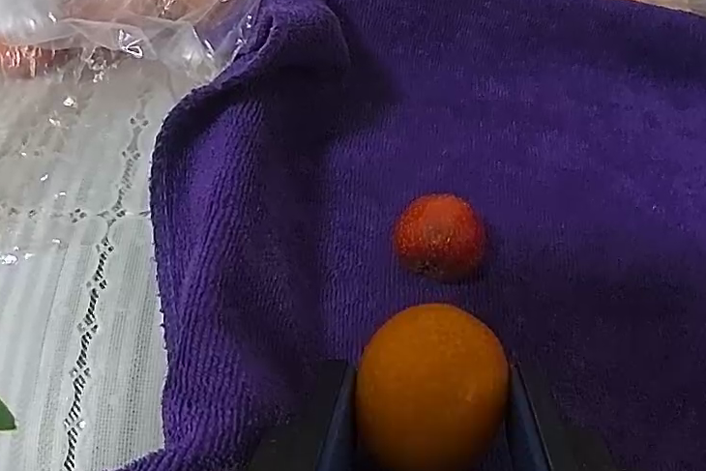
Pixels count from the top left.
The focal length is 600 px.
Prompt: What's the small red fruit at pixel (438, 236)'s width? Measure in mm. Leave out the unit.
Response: 24

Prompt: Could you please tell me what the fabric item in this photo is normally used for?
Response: It is normally used for drying or wiping things.

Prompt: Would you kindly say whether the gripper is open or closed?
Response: Partly open, around a round fruit

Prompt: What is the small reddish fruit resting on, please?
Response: A purple towel

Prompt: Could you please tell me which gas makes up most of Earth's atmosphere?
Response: Nitrogen

